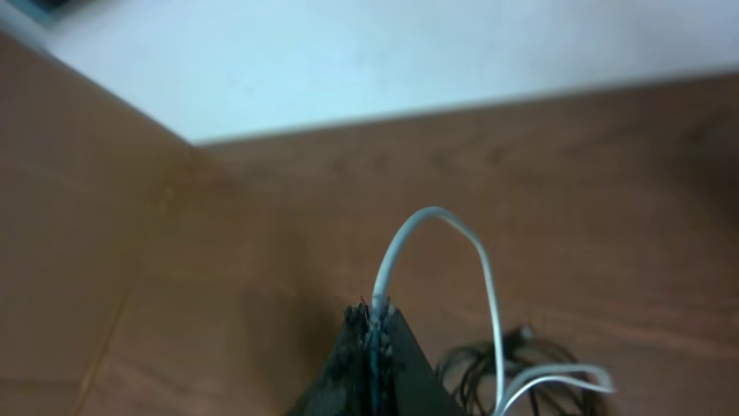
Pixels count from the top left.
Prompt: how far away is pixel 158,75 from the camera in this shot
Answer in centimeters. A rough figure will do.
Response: 75 centimeters.

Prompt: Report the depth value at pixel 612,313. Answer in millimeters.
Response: 410 millimeters.

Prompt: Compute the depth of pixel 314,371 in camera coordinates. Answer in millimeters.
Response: 557 millimeters.

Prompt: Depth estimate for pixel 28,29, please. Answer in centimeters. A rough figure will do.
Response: 70 centimeters.

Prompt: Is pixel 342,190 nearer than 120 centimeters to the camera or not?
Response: Yes.

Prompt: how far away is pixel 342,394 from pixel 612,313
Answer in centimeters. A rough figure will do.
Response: 46 centimeters.

